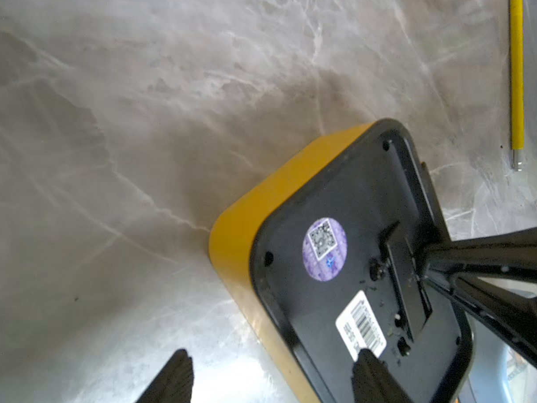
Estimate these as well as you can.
the white label at <357, 325> depth (mm)	127
the white label at <357, 325> horizontal side vs hand	right
